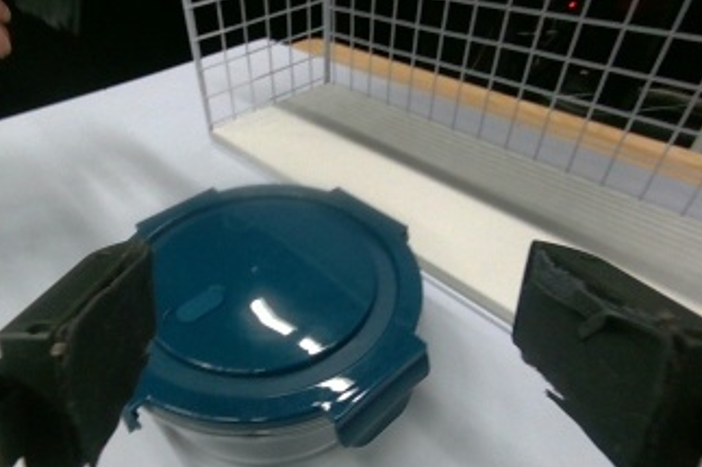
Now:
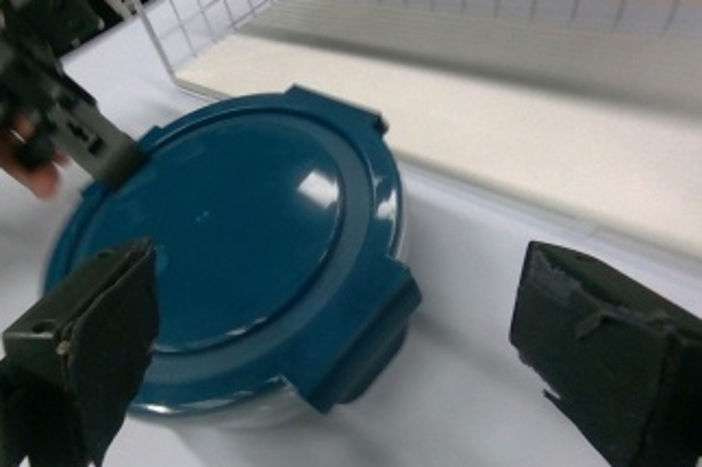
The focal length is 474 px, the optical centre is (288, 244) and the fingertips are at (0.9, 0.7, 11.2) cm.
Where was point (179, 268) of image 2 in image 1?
[230, 305]
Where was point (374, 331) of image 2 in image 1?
[394, 387]
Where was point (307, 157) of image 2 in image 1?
[347, 245]
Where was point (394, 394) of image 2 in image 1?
[382, 457]
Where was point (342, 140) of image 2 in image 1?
[375, 239]
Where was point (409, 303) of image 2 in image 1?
[420, 372]
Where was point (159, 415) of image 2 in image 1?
[186, 418]
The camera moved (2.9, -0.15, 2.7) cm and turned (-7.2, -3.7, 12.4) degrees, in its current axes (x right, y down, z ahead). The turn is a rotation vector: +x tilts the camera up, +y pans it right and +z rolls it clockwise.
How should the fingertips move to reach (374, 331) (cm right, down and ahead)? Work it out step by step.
Same point in image 1: (394, 387)
Lens distortion: small
With the camera's turn undone = (394, 387) rotated by (7.2, 3.7, -12.4) degrees = (445, 298)
Shift in x = 445 - 374 = 71 px
Pixels from centre = 445 - 288 = 157 px
Depth = (focal length * move right - pixels from centre * move ahead) / shift = (474 * 2.9 - 157 * 2.7) / 71 = (1374.6 - 423.9) / 71 = 950.7 / 71 = 13.4 cm
Right of the camera = (x - centre x) * depth / focal length = (374 - 288) * 13.4 / 474 = 2.4 cm
Down from the camera = (y - centre y) * depth / focal length = (331 - 244) * 13.4 / 474 = 2.5 cm
From the fingertips = (right, down, depth) - fingertips = (2.4, 2.5, 13.4) - (0.9, 0.7, 11.2) = (1.5, 1.8, 2.2) cm
If I closed now, would that point be between the fingertips? no
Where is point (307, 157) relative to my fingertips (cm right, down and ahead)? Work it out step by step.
Same point in image 1: (347, 245)
Lens distortion: small
With the camera's turn undone = (347, 245) rotated by (7.2, 3.7, -12.4) degrees = (371, 169)
Shift in x = 371 - 307 = 64 px
Pixels from centre = 371 - 288 = 83 px
Depth = (focal length * move right - pixels from centre * move ahead) / shift = (474 * 2.9 - 83 * 2.7) / 64 = (1374.6 - 224.1) / 64 = 1150.5 / 64 = 18.0 cm
Right of the camera = (x - centre x) * depth / focal length = (307 - 288) * 18.0 / 474 = 0.7 cm
Down from the camera = (y - centre y) * depth / focal length = (157 - 244) * 18.0 / 474 = -3.3 cm
From the fingertips = (right, down, depth) - fingertips = (0.7, -3.3, 18.0) - (0.9, 0.7, 11.2) = (-0.2, -4.0, 6.8) cm
If I closed now, would that point be between the fingertips? no
